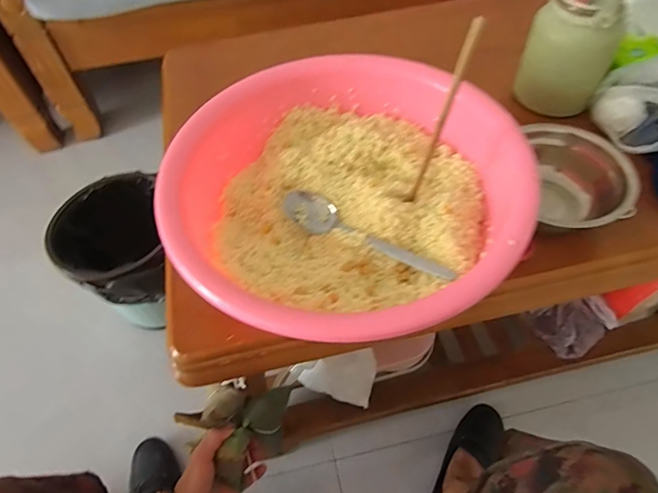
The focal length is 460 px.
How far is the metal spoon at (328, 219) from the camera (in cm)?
46.3
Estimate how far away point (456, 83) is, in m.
0.412
